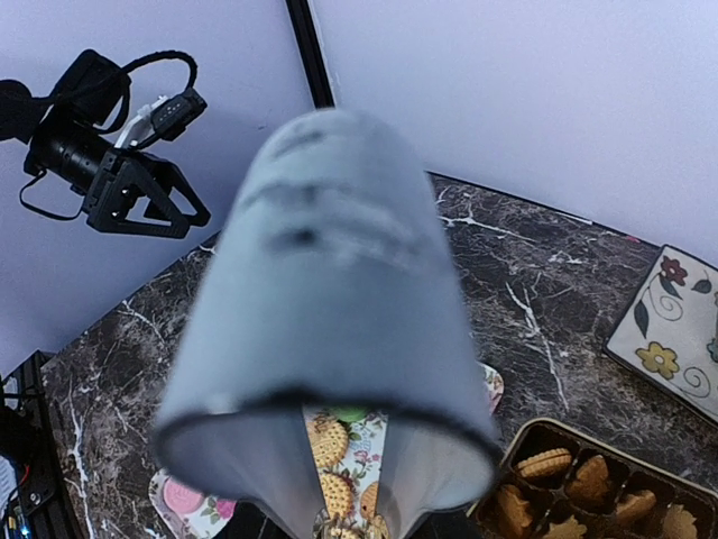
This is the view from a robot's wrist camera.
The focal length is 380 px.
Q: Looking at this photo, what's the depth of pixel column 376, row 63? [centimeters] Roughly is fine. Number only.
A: 60
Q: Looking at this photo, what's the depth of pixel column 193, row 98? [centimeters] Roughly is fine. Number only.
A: 32
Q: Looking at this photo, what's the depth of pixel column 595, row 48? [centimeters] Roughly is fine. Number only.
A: 34
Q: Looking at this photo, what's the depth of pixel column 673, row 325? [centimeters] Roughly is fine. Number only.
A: 30
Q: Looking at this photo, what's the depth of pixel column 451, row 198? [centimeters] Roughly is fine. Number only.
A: 57
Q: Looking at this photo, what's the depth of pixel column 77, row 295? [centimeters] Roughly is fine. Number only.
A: 54
